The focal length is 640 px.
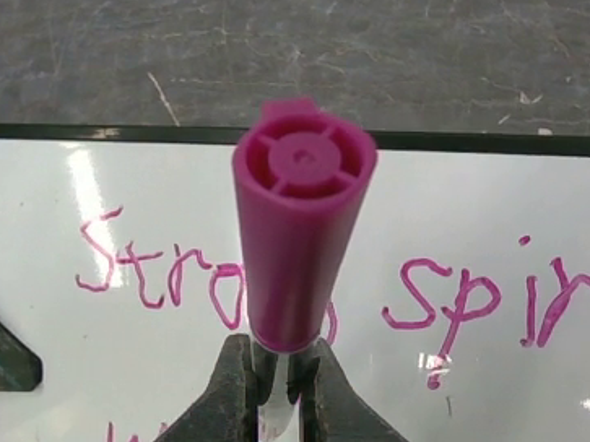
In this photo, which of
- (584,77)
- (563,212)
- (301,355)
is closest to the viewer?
(301,355)

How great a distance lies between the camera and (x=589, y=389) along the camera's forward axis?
0.183m

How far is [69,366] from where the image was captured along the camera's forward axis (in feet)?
0.795

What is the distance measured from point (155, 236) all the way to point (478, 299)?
11.1 cm

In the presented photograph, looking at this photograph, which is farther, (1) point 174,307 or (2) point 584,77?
(2) point 584,77

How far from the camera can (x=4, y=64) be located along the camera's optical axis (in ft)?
1.573

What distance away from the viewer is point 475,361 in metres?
0.192

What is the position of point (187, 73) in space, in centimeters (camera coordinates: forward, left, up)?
(43.0, 7.1, 9.6)

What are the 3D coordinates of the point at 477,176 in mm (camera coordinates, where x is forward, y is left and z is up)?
(187, -53, 13)

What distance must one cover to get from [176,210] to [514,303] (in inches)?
4.48

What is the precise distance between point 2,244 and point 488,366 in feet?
0.602

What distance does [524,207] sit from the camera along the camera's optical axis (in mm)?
183

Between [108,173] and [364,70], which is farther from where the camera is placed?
[364,70]

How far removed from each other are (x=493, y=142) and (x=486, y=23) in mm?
237

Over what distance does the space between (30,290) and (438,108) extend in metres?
0.243

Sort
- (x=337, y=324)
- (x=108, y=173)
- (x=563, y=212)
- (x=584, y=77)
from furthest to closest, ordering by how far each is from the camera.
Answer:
(x=584, y=77)
(x=108, y=173)
(x=337, y=324)
(x=563, y=212)

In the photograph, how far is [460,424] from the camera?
0.642 ft

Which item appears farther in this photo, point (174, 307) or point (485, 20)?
point (485, 20)

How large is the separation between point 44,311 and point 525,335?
17.5 cm

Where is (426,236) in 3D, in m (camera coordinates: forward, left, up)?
(0.193, -0.040, -0.005)

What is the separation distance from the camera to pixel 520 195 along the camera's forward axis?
0.183 m

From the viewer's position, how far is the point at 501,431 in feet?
0.629

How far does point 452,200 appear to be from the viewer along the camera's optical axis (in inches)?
7.46
